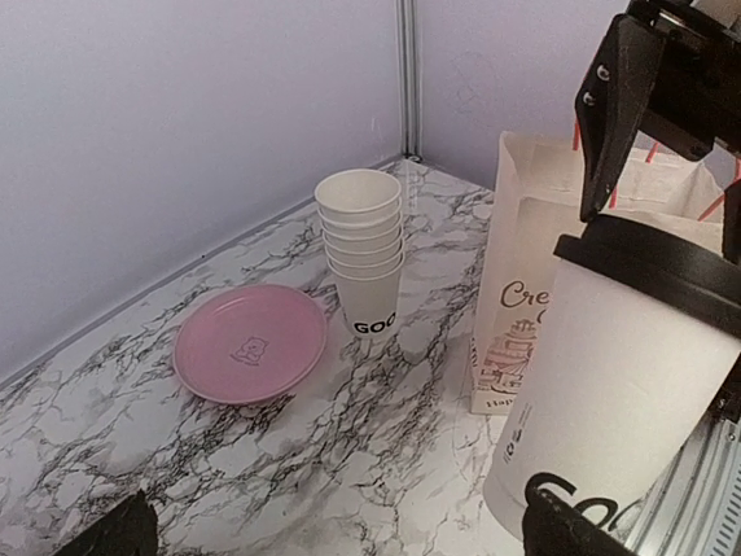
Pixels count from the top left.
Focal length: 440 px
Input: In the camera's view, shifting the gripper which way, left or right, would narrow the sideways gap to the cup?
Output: Right
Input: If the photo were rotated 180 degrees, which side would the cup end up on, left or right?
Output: Left
